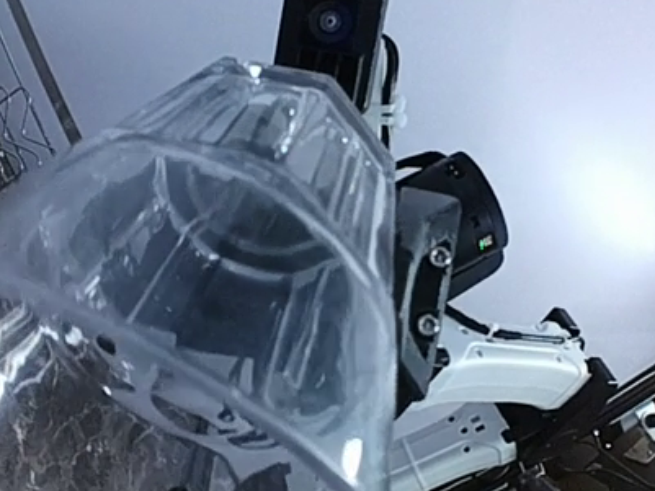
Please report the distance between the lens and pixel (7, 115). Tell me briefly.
Relative to the camera, pixel (7, 115) sits at a depth of 48.5 cm.
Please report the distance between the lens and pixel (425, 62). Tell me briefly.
Relative to the camera, pixel (425, 62) sits at a depth of 61.6 cm.
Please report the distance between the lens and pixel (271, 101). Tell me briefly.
Relative to the camera, pixel (271, 101) sits at a depth of 11.0 cm.
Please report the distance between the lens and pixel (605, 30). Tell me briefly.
Relative to the camera, pixel (605, 30) sits at a depth of 61.2 cm.
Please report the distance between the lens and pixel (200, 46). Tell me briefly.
Relative to the camera, pixel (200, 46) sits at a depth of 59.6 cm.
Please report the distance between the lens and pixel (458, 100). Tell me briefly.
Relative to the camera, pixel (458, 100) sits at a depth of 63.1 cm.
